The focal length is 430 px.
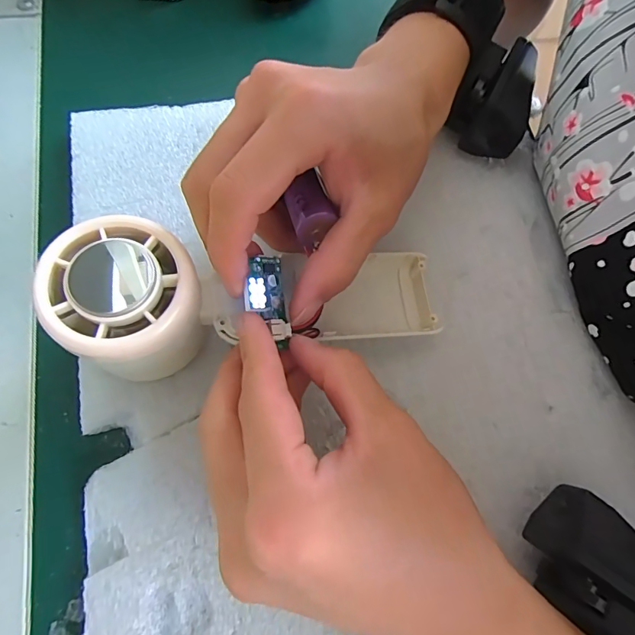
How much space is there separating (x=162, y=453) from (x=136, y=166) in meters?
0.153

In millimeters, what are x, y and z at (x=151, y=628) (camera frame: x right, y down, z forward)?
(-65, 122, 167)

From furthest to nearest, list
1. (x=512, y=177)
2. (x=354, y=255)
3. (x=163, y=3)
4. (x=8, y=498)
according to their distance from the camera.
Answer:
(x=163, y=3) → (x=512, y=177) → (x=8, y=498) → (x=354, y=255)

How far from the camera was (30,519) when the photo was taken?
18.2 centimetres

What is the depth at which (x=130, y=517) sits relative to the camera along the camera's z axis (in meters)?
0.177

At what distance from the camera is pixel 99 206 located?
0.731 feet

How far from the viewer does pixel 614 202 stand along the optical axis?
183mm

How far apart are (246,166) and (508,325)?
15.2 cm

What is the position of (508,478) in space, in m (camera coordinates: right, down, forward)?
(0.087, 0.073, 0.195)

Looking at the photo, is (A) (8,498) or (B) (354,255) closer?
(B) (354,255)

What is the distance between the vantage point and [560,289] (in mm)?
217

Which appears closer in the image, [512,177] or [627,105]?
[627,105]

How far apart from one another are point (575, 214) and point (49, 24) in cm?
33.5

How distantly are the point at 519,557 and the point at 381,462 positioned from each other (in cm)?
10.7

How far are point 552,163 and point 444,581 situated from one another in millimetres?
185

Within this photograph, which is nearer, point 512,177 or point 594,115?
point 594,115

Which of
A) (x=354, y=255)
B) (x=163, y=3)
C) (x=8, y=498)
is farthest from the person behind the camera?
(x=163, y=3)

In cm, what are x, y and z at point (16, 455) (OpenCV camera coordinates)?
(-13.4, 6.1, 19.0)

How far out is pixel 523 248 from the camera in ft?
0.745

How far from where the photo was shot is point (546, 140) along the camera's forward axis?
209 millimetres

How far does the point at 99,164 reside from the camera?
0.756 ft

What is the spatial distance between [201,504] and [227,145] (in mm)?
145

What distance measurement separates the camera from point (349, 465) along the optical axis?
0.124m
